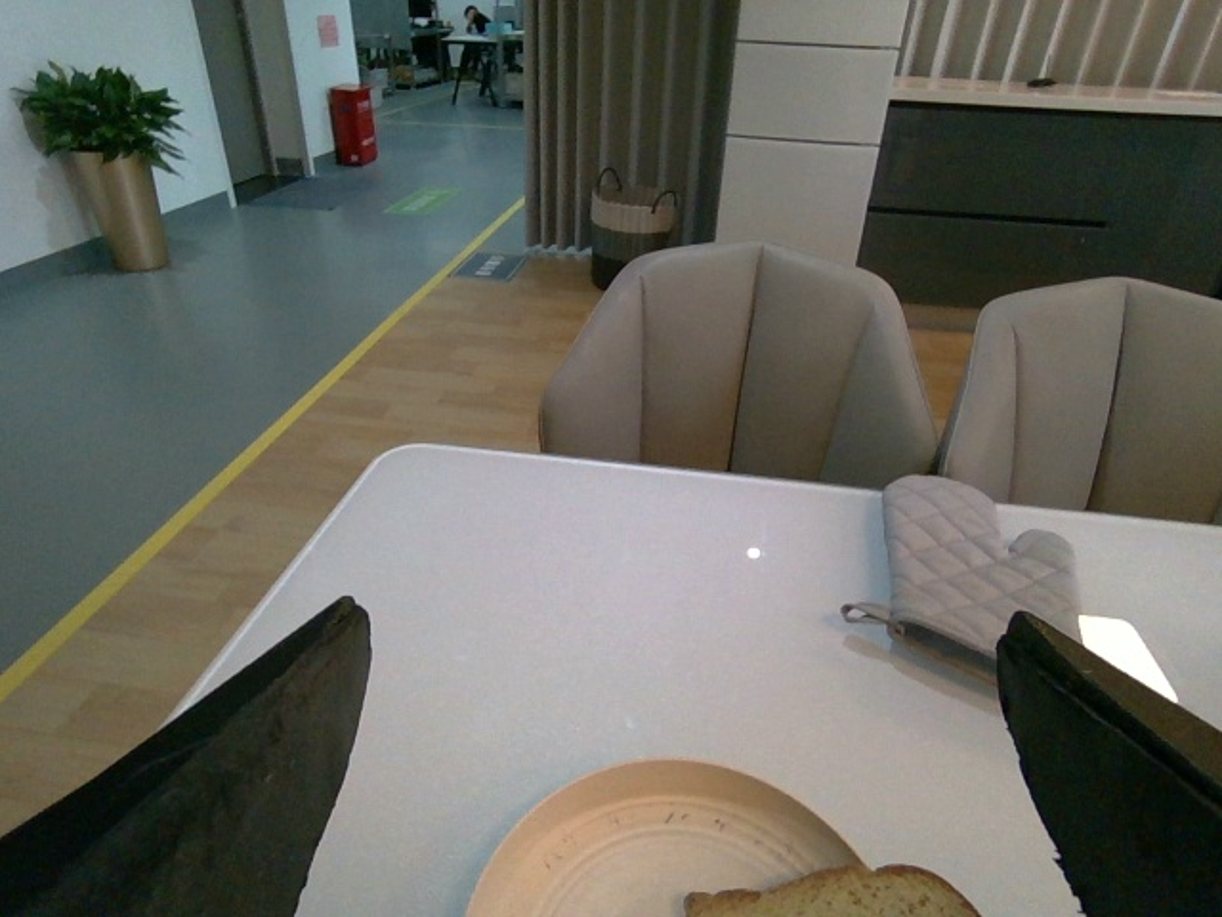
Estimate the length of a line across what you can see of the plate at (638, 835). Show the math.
Actual size: about 18.2 cm
Opposite edges: (506, 838), (841, 838)
Size in the image = 841 - 506 = 335 px
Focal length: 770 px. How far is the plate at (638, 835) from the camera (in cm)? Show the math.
Depth = focal length * actual size / size in the image = 770 * 18.2 / 335 = 41.8 cm
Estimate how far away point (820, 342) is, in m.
0.842
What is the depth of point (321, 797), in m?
0.088
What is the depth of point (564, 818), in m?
0.429
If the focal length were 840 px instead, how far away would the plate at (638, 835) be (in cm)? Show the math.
Depth = focal length * actual size / size in the image = 840 * 18.2 / 335 = 45.6 cm
